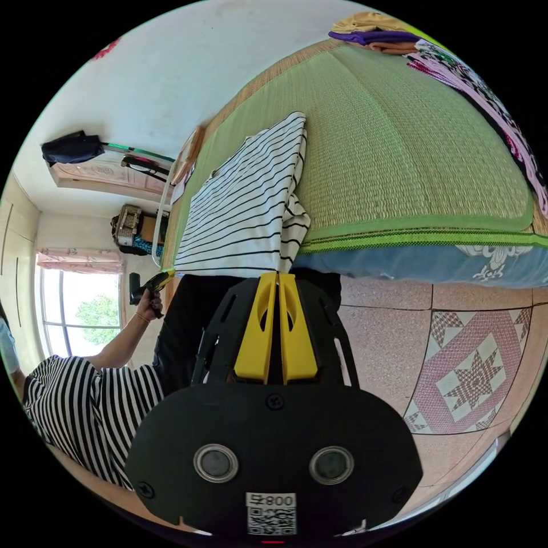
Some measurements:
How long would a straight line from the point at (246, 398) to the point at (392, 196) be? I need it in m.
0.212 m
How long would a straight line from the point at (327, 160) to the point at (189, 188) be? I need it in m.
0.841 m
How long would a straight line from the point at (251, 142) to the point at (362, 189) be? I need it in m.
0.344 m
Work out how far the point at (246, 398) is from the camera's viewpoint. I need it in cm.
4.5 cm
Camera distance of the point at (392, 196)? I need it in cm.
13.7 cm
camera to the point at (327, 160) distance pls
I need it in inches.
7.8 in
